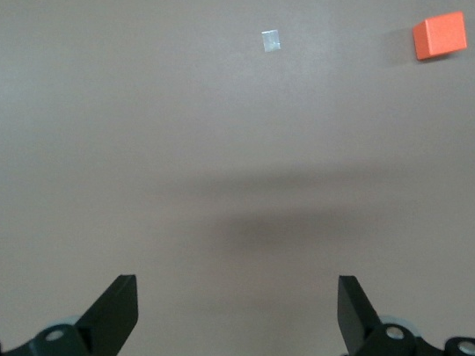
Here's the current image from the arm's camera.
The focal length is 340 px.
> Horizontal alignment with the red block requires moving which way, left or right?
right
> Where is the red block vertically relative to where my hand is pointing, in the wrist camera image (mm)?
up: 195 mm
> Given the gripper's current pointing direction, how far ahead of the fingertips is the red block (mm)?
approx. 311 mm
